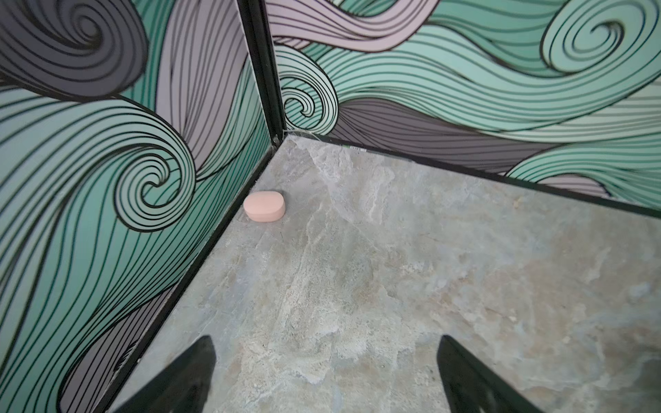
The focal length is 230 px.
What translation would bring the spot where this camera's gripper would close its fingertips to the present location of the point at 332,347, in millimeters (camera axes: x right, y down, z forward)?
(7, 94, 166)

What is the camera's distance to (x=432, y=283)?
29.8 centimetres

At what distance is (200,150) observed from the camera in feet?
1.090

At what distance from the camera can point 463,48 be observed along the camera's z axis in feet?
1.061

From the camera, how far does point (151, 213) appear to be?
280 millimetres

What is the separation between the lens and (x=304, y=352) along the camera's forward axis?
0.260m

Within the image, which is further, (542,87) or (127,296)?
(542,87)

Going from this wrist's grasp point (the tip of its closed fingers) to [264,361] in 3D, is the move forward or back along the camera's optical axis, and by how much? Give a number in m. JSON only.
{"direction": "forward", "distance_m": 0.161}

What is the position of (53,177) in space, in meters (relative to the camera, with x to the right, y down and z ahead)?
(-0.227, -0.027, 0.193)

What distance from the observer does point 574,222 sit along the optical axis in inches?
13.58

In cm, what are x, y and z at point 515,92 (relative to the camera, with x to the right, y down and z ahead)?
(27.7, -16.3, 33.9)

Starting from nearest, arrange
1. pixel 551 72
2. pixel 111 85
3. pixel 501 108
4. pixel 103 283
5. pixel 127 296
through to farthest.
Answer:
pixel 111 85
pixel 103 283
pixel 127 296
pixel 551 72
pixel 501 108

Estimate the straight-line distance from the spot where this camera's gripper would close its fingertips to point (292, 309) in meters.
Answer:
0.204

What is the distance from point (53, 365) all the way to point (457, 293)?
0.435m

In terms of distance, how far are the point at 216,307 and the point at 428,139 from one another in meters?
0.426

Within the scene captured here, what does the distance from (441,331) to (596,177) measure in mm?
374

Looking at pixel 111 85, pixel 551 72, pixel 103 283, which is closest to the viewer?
pixel 111 85

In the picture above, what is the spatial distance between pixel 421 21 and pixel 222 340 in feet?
1.513

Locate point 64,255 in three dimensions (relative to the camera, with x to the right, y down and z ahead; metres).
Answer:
(-0.239, 0.038, 0.210)

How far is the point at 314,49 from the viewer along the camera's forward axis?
0.387 metres

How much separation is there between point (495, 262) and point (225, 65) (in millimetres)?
464

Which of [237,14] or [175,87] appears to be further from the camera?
[237,14]

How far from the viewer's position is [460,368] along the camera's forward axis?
78 mm

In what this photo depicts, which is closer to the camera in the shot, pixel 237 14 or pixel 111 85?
pixel 111 85

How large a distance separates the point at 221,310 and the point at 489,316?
1.062 ft

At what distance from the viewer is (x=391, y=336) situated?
26.6 cm

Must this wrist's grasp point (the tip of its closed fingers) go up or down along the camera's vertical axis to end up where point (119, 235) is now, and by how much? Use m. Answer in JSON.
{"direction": "up", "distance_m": 0.026}
